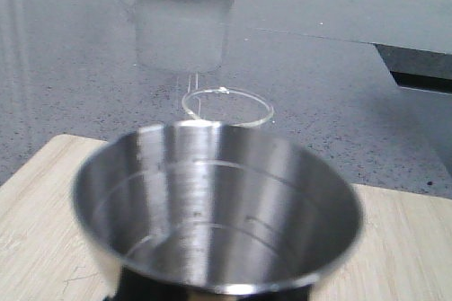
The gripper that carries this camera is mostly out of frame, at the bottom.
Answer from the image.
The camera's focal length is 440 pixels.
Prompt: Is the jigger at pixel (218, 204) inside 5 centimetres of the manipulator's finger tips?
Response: yes

